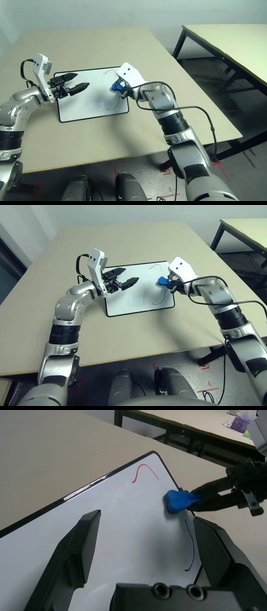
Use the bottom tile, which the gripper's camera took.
how far away is point (259, 493) from the camera in this shot 8.7 inches.
how far away is point (244, 468) from the camera in this shot 9.0 inches.
how far away is point (50, 584) from the camera in this shot 2.5 inches.
